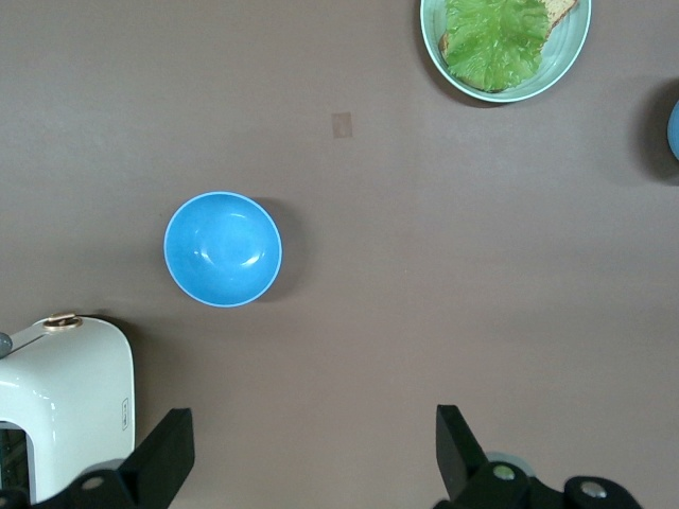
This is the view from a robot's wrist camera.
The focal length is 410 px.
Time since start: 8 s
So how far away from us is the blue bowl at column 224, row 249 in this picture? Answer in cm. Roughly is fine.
52
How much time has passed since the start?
8 seconds have passed since the start.
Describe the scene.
A plain grey-brown surface is seen from above, with a round blue bowl left of centre and part of another blue object at the right edge. At the top is a pale green dish holding bread and a lettuce leaf, and a glossy white appliance sits at the lower left. Black gripper parts reach in from the bottom.
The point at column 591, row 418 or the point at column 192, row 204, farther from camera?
point at column 591, row 418
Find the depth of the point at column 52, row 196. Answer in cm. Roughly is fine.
51
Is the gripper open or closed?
The gripper is open.
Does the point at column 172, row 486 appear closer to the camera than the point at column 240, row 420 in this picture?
yes
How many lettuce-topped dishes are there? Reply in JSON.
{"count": 1}
